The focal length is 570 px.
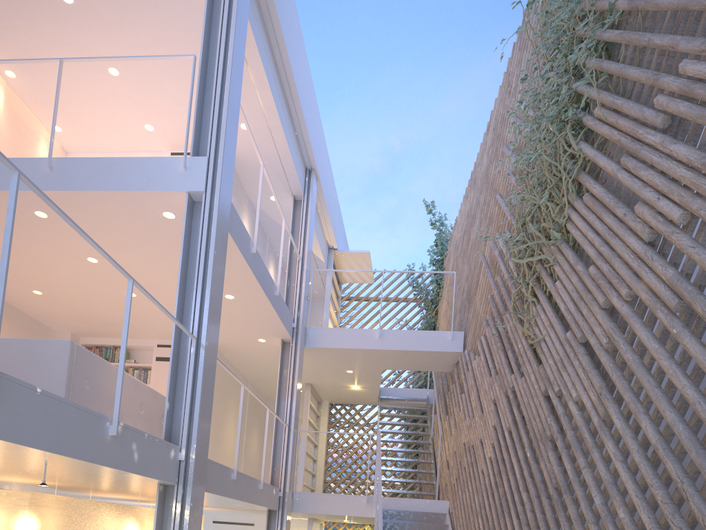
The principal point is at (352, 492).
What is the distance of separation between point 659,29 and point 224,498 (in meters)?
2.67

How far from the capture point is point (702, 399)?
1230mm

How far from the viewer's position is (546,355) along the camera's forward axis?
89.3 inches

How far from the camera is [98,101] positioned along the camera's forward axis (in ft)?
12.0

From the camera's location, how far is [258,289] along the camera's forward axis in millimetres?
3542

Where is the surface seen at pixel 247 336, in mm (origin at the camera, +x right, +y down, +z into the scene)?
(-815, -1216, 4400)

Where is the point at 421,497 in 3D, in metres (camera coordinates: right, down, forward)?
(0.75, 0.05, 6.16)

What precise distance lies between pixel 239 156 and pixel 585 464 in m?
3.61

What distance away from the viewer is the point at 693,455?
48.4 inches

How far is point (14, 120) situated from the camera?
3628 millimetres

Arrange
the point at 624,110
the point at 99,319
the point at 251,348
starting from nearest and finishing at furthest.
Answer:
the point at 624,110, the point at 99,319, the point at 251,348

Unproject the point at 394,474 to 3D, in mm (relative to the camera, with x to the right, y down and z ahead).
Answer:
(457, -210, 6320)

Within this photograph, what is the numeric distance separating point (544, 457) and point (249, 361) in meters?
3.46

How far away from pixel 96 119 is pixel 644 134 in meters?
3.70

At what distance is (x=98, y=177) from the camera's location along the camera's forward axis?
2.62m

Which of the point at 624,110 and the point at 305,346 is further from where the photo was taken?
the point at 305,346

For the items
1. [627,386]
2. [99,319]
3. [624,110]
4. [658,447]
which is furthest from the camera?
[99,319]

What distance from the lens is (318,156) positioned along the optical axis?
453 centimetres

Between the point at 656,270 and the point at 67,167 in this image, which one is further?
the point at 67,167

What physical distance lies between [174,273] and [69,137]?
1640mm

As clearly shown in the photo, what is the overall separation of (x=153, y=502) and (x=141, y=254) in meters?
1.96

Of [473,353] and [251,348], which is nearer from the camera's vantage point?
[473,353]

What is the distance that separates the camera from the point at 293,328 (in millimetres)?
4412
